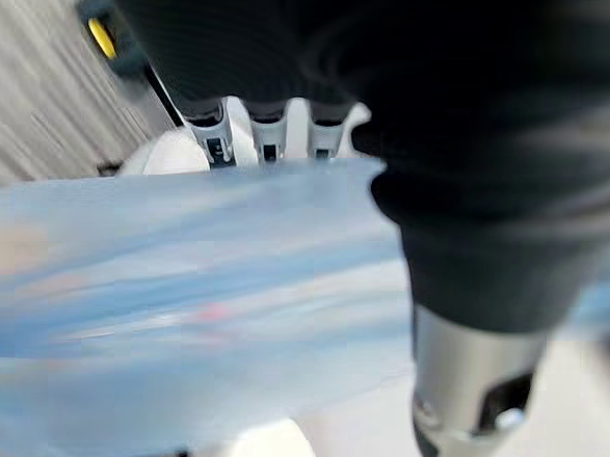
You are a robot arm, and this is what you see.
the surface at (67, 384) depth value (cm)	11
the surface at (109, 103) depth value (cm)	112
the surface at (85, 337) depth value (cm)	11
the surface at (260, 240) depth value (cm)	17
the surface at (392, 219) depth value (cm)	6
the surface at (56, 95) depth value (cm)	93
